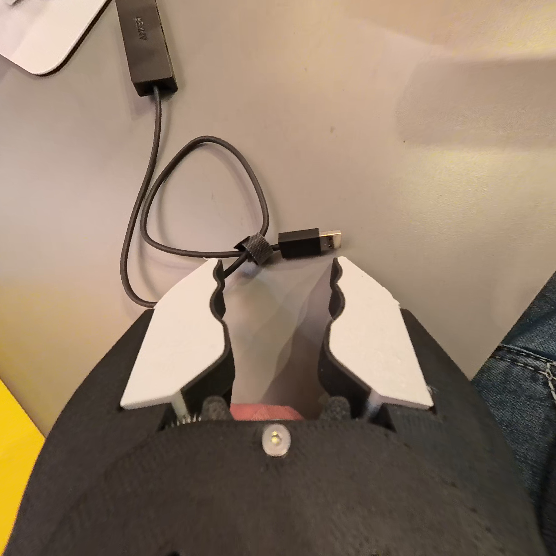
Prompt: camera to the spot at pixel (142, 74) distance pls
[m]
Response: about 0.179 m

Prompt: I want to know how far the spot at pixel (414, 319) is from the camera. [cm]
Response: about 8.4 cm

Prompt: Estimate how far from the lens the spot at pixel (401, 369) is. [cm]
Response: about 6.7 cm

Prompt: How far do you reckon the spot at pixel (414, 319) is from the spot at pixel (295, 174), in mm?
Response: about 120 mm

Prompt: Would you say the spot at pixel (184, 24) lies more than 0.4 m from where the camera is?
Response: no

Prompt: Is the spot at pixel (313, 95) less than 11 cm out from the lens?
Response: no

